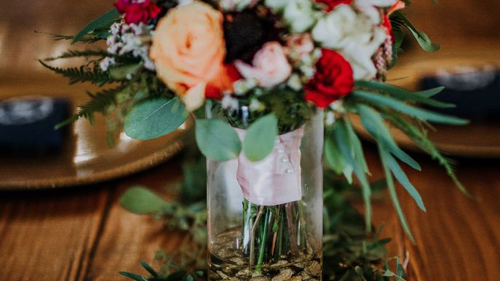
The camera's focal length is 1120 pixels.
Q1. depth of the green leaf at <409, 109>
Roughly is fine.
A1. About 87 cm

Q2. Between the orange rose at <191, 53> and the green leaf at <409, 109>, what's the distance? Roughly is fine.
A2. About 18 cm

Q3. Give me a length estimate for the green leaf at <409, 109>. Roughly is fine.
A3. About 9 cm

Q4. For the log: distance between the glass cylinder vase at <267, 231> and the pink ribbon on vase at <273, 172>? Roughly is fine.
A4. About 6 cm

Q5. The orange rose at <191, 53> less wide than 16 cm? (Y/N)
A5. Y

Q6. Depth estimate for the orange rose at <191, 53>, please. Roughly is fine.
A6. About 85 cm

